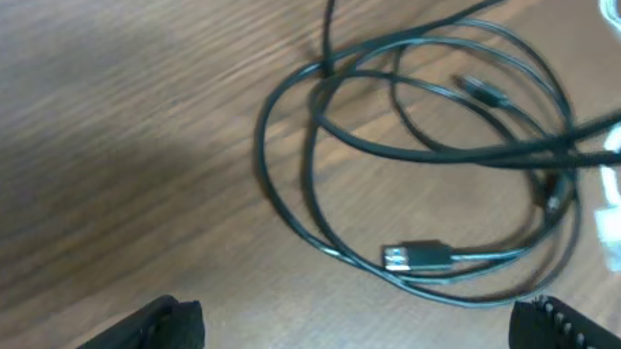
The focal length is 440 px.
What is the depth value of the small white plug at (x=620, y=232)?
[A] 143 mm [B] 284 mm
-> B
What is the depth value of the spot at pixel (x=602, y=42)?
[A] 590 mm [B] 1757 mm [C] 341 mm [D] 1018 mm
-> C
What is the depth value of the spot at pixel (x=277, y=269)?
[A] 395 mm [B] 156 mm [C] 248 mm [D] 629 mm
-> C
What is the depth value of the small flat black plug at (x=418, y=255)?
[A] 465 mm [B] 1533 mm [C] 845 mm [D] 257 mm
-> D
What is the depth value of the spot at pixel (x=122, y=36)?
[A] 157 mm [B] 282 mm [C] 87 mm [D] 48 mm
-> B
